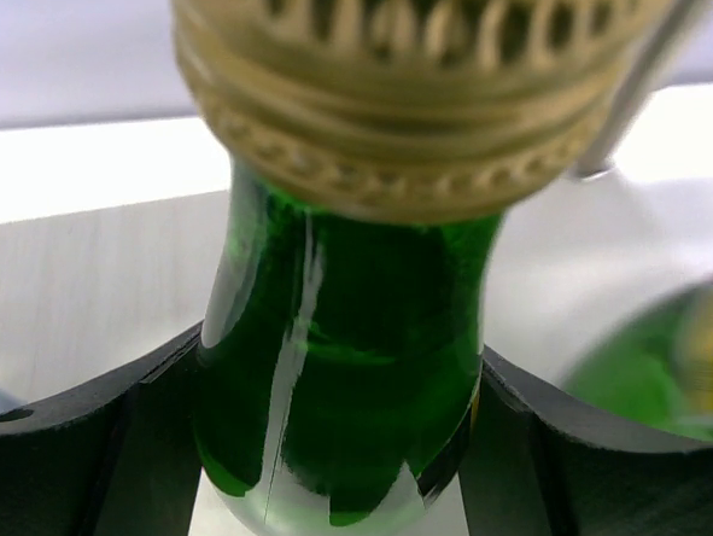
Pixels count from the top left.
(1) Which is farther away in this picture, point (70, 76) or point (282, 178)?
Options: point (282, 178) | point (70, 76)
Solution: point (70, 76)
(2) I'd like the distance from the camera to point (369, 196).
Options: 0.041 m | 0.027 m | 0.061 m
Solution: 0.061 m
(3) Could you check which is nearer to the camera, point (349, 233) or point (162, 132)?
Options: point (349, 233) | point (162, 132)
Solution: point (349, 233)
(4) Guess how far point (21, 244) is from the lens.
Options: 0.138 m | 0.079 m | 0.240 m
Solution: 0.240 m
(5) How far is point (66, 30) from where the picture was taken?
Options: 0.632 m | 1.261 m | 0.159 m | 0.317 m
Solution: 0.317 m
